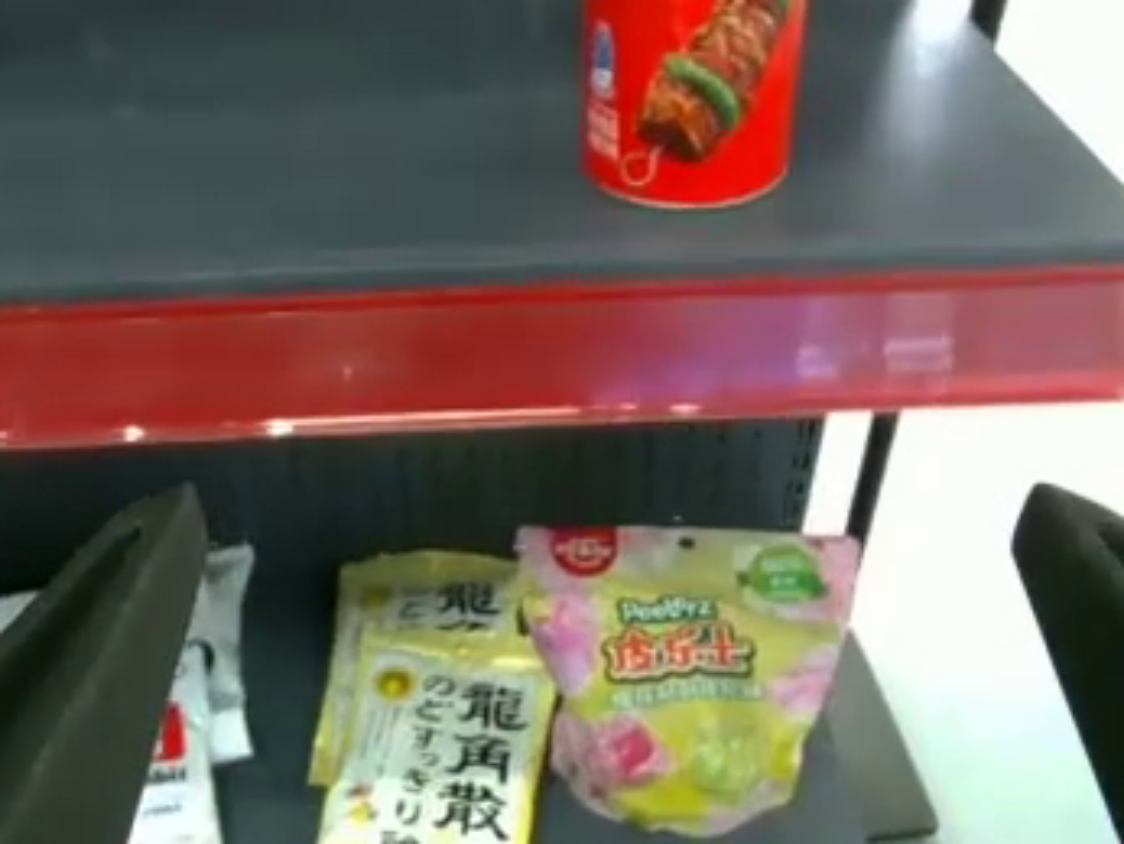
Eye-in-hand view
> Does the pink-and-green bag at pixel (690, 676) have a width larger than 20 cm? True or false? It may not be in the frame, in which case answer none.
False.
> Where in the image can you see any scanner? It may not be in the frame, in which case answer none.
none
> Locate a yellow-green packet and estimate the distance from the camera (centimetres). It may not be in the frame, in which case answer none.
(446, 754), 66 cm
